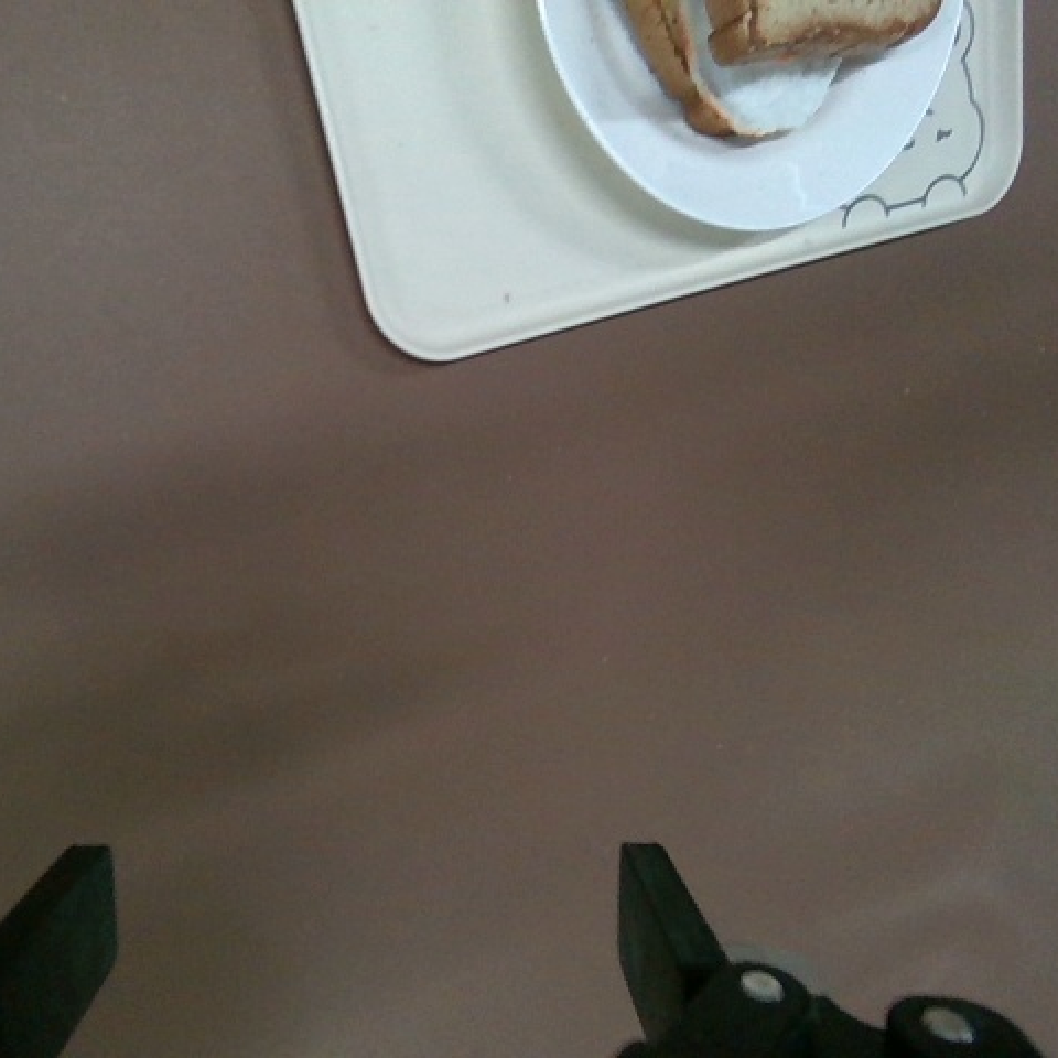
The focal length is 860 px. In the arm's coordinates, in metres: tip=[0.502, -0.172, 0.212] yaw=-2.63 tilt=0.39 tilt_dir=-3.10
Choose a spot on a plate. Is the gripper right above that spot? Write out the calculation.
Plate: at (765, 186)
Spot straight below the gripper: (223, 568)
Offset right in the picture ≈ 0.275 m
Offset up in the picture ≈ 0.159 m
Picture right, in the arm's axes = (cos(yaw), sin(yaw)) = (cos(-2.63), sin(-2.63)) = (-0.872, -0.490)
Picture up, in the arm's axes = (-sin(yaw), cos(yaw)) = (0.490, -0.872)
Move = offset right · picture right + offset up · picture up = 0.275 · (-0.872, -0.490) + 0.159 · (0.490, -0.872) = (-0.162, -0.273) m
Target = tip + move = (0.502, -0.172) + (-0.162, -0.273) = (0.340, -0.445) m
Length of the move = √((-0.162)² + (-0.273)²) = 0.317 m
Lined up (within 0.02 m)? 0.317 ≥ 0.02, so no
